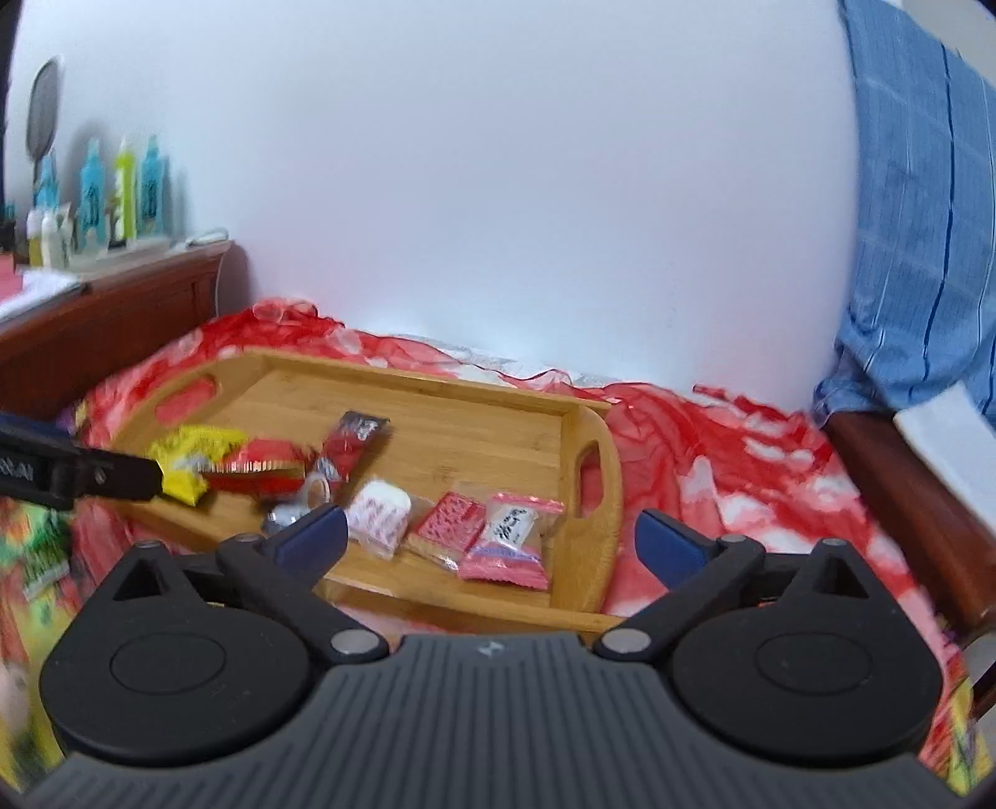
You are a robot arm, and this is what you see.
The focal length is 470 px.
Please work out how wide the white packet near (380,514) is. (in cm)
3.6 cm
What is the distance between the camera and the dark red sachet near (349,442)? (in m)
0.318 m
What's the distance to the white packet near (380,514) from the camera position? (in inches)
10.1 in
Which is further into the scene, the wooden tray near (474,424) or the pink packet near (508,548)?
the wooden tray
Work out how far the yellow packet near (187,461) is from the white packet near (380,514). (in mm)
148 mm
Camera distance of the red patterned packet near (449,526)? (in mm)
269 mm
